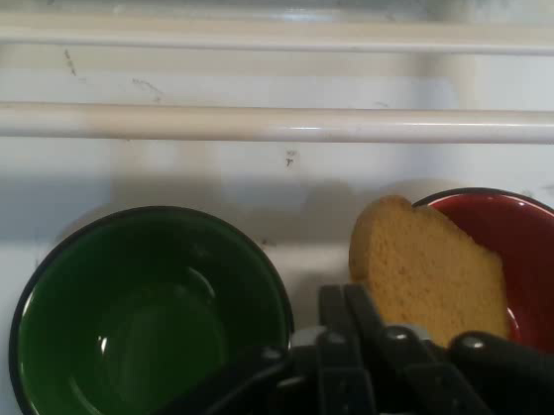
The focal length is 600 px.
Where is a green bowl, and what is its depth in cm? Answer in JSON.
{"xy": [149, 327], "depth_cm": 38.7}
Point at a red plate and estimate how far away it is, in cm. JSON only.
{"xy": [504, 229], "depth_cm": 38.7}
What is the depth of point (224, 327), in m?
0.386
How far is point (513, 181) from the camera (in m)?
0.451
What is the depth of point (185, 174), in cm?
44.4
